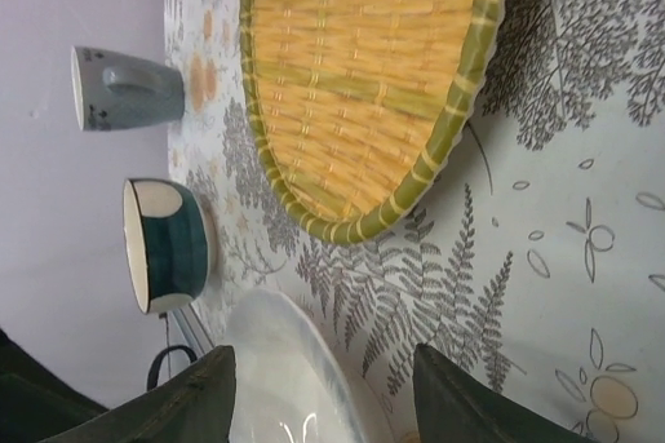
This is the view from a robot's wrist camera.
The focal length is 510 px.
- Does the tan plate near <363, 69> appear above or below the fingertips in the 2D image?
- above
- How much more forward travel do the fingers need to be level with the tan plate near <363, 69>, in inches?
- 4.4 inches
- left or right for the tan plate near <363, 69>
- right
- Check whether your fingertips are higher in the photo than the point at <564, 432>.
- yes
